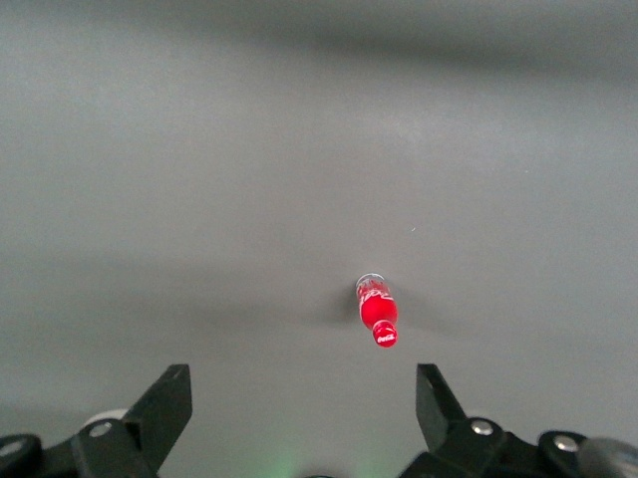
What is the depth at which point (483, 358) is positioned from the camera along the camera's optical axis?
67.2 cm

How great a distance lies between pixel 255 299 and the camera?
2.109 feet

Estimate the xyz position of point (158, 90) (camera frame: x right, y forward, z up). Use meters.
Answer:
(-0.242, 0.576, 0.212)

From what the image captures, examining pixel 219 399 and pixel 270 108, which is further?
pixel 219 399

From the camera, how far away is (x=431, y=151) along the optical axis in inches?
23.50

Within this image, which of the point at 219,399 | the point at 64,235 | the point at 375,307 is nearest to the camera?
the point at 375,307

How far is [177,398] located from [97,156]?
57.6cm

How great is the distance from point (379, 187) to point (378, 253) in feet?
0.34

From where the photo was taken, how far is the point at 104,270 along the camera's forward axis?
0.63 m

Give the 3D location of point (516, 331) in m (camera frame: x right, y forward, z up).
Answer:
(0.318, 0.660, -0.158)

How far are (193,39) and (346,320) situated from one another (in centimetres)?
47.9

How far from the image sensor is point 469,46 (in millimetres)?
567

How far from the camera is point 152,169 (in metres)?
0.60

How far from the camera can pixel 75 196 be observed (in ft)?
2.00

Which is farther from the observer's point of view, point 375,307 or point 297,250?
point 297,250

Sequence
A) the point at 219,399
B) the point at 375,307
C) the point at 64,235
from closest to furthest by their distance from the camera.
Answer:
the point at 375,307 → the point at 64,235 → the point at 219,399

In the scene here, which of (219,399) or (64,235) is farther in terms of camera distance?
(219,399)

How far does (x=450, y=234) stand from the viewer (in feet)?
2.05

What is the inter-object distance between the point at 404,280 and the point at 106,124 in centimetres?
51.1

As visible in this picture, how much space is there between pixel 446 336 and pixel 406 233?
190 mm

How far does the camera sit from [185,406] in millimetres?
139

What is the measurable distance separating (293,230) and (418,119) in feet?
0.82

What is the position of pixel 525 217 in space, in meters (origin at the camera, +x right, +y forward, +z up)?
(0.312, 0.618, 0.029)
